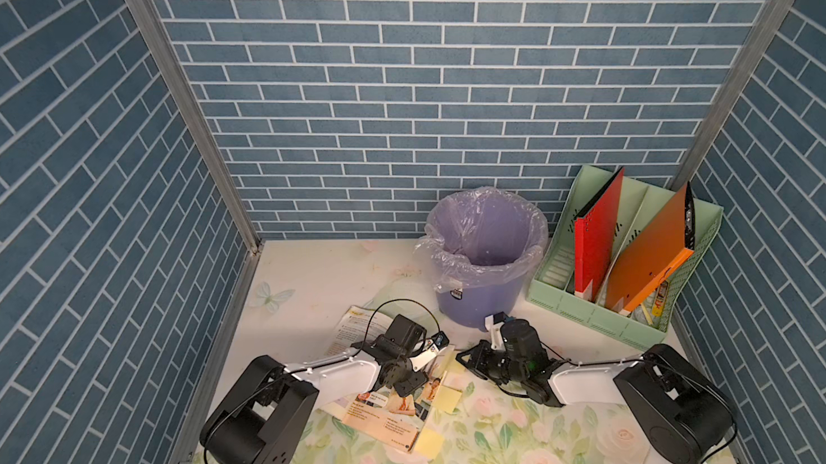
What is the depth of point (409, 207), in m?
1.176
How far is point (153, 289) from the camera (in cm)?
82.6
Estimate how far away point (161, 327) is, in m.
0.847
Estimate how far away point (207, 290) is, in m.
1.030
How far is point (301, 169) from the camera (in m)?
1.082
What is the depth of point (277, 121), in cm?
97.4
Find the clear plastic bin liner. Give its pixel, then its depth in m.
(475, 235), 1.023 m
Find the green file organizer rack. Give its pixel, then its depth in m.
(618, 255), 1.149 m
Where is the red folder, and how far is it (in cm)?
(596, 227), 90.4 cm
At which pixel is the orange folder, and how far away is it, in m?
(667, 237), 0.798 m
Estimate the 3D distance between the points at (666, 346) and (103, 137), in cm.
94.1
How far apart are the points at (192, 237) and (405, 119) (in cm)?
56.7
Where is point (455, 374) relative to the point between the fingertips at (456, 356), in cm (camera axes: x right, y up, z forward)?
-0.4, -4.0, -0.3
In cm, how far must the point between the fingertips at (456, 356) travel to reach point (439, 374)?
6.0
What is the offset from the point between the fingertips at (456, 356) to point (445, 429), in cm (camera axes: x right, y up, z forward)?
-2.8, -14.5, -5.5
